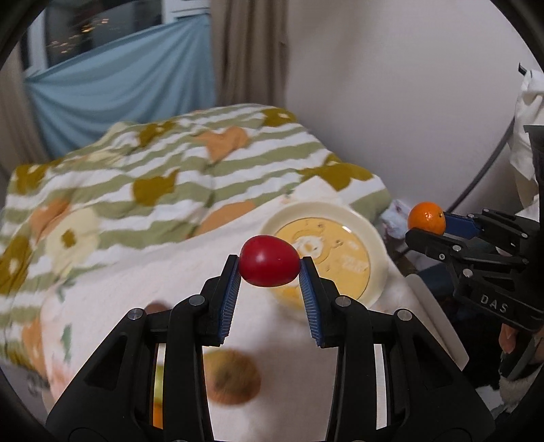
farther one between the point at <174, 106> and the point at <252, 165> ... the point at <174, 106>
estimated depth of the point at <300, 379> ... 0.189m
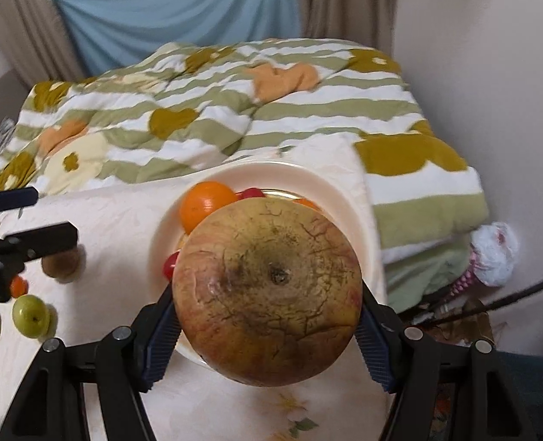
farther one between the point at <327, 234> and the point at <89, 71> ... the point at <89, 71>
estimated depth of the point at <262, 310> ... 0.070m
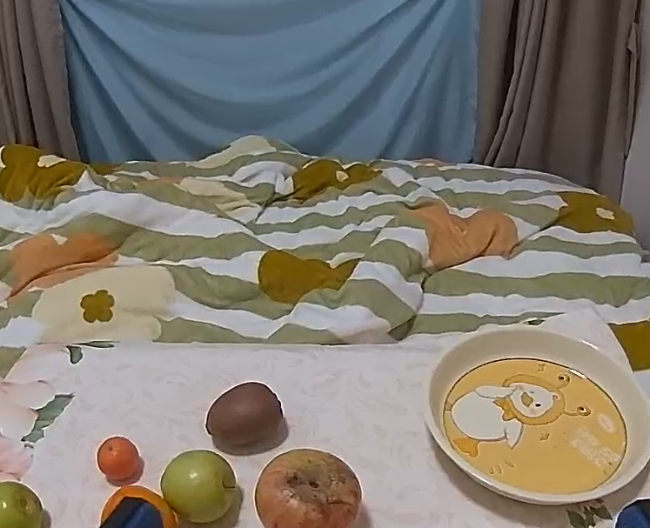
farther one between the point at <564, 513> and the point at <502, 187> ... the point at <502, 187>
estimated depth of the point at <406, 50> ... 1.533m
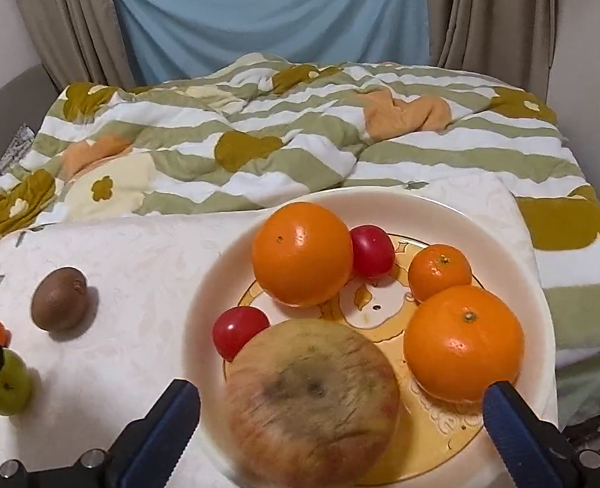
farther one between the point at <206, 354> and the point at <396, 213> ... the point at <396, 213>
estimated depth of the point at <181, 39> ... 1.301m
